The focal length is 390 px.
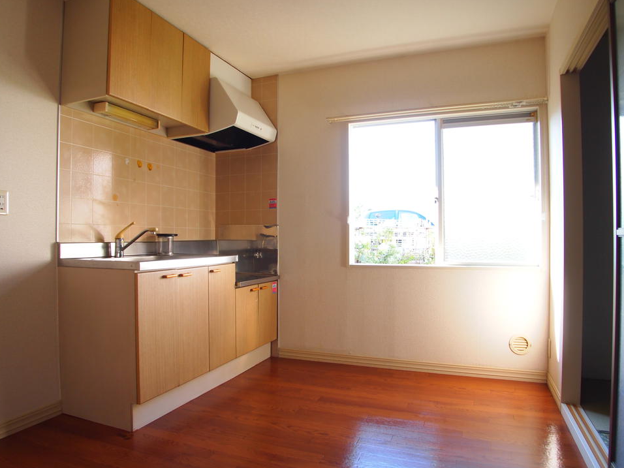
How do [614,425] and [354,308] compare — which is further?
[354,308]

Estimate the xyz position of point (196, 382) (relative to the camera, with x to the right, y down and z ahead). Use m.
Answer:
(-0.79, 1.01, 2.71)

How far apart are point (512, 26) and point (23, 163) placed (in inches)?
131

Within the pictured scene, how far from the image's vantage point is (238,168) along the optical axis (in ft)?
12.5

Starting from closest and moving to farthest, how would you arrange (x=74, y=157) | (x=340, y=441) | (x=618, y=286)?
(x=618, y=286), (x=340, y=441), (x=74, y=157)

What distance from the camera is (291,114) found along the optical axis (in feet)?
12.0

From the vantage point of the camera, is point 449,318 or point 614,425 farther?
point 449,318

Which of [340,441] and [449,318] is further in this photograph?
[449,318]

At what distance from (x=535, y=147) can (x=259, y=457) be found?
2.88m

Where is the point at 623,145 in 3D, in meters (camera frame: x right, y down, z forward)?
(1.21, -0.34, 1.52)

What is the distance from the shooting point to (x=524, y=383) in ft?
9.69

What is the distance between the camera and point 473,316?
3.11 m

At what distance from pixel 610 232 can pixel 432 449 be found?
211cm

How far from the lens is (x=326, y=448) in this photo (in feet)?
6.70

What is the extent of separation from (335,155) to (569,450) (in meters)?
2.59

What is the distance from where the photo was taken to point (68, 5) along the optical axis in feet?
8.13

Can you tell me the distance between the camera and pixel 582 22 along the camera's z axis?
1.94m

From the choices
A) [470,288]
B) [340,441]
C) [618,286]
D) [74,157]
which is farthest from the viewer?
[470,288]

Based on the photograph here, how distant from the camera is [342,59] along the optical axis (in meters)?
3.38

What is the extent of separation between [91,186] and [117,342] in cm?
107

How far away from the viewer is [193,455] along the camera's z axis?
198 cm

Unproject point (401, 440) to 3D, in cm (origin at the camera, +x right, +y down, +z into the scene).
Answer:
(48, 111, 212)

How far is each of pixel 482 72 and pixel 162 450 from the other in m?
3.35
